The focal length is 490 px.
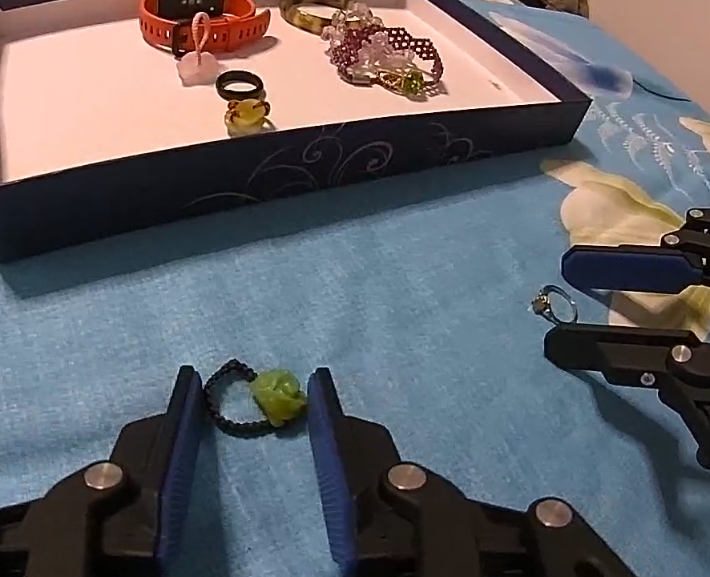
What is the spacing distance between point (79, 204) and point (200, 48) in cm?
11.7

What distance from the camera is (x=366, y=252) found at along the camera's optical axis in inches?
6.80

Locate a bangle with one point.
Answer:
[312, 9]

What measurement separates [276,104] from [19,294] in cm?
14.1

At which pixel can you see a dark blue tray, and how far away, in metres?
(270,178), 0.165 metres

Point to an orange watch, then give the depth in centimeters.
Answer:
[235, 33], 22.7 centimeters

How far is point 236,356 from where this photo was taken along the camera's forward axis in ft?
0.44

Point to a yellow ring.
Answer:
(247, 115)

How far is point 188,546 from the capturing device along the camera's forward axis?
0.10m

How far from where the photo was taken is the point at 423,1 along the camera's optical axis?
1.064 feet

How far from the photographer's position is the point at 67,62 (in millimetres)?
201

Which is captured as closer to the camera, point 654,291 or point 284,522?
point 284,522

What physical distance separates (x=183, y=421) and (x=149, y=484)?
22mm

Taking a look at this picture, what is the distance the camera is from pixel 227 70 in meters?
0.22

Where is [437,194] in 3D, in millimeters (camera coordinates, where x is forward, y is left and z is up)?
(203, -35, 39)

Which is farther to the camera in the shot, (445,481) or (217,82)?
(217,82)

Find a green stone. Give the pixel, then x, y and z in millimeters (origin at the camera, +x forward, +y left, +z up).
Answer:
[276, 396], at (123, 19, -28)

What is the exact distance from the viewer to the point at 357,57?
0.801 ft

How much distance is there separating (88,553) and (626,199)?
0.931 feet

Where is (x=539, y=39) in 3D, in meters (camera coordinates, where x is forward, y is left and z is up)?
(0.386, -0.178, 0.217)

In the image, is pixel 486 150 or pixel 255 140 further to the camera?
pixel 486 150

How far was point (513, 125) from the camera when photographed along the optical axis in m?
0.22

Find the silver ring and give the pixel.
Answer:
(544, 300)
